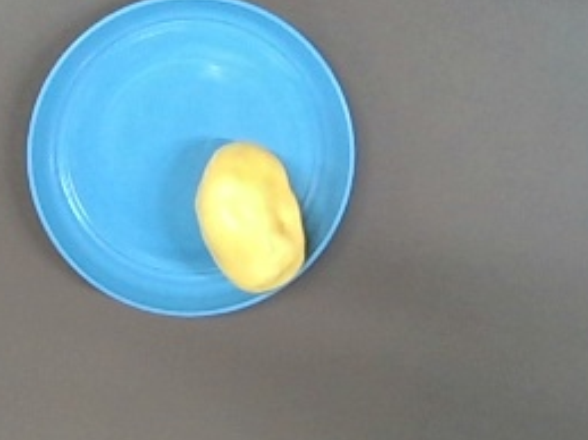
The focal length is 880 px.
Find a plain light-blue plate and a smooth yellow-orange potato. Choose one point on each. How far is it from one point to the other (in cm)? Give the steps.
Plain light-blue plate: pixel (182, 75), depth ≈ 54.2 cm
Smooth yellow-orange potato: pixel (248, 214), depth ≈ 50.6 cm
Gap across the image ≈ 9.2 cm
Depth gap = 54.2 - 50.6 = 3.6 cm
Distance = √(gap across the image² + depth gap²) = √(9.2² + 3.6²) = 9.9 cm
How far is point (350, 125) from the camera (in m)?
0.542
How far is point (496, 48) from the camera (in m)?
0.549
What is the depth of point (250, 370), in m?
0.578
